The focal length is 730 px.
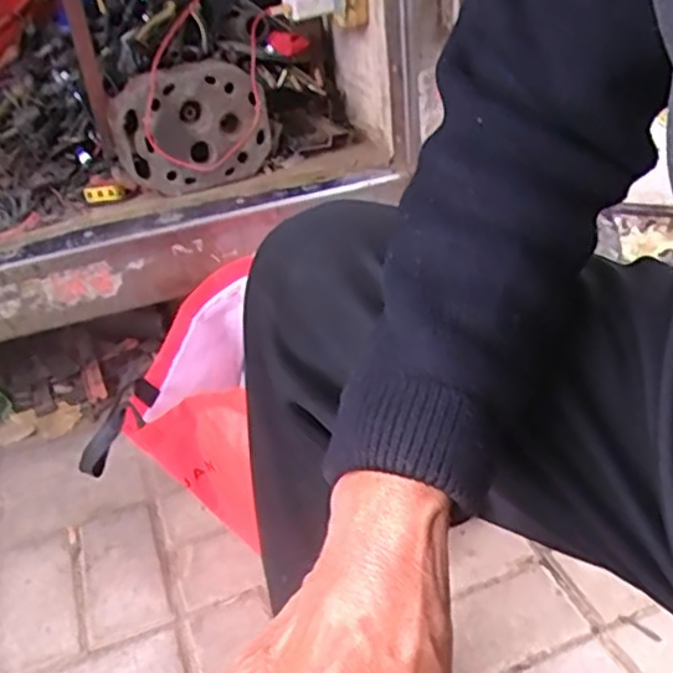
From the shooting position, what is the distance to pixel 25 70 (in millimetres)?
1548

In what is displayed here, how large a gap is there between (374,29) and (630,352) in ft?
2.500

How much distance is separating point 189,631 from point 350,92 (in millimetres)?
815

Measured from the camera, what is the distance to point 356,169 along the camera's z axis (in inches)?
42.34

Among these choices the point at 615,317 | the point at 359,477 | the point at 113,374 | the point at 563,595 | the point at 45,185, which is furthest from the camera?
the point at 113,374

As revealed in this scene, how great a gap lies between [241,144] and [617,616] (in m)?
0.770

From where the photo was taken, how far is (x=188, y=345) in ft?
3.064

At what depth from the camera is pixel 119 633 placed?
797 millimetres

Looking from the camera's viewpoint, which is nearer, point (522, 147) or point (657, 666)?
point (522, 147)

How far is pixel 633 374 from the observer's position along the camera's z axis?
398 millimetres

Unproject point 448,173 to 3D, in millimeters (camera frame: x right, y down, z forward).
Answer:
(53, -77, 343)

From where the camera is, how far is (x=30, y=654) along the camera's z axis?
31.09 inches

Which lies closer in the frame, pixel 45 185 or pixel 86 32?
pixel 45 185

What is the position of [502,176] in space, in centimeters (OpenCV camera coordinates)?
(7.4, -7.1, 32.4)

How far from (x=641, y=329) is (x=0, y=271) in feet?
2.537

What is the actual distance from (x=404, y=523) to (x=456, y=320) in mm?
88

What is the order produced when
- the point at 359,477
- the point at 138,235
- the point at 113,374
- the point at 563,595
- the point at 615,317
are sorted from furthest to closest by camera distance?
1. the point at 113,374
2. the point at 138,235
3. the point at 563,595
4. the point at 615,317
5. the point at 359,477

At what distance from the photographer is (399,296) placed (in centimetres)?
33.0

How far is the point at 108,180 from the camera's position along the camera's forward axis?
3.472 ft

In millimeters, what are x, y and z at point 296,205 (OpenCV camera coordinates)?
(-56, -181, 1003)

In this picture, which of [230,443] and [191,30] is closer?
[230,443]

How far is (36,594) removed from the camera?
857 millimetres

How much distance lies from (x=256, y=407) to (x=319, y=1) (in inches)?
30.31
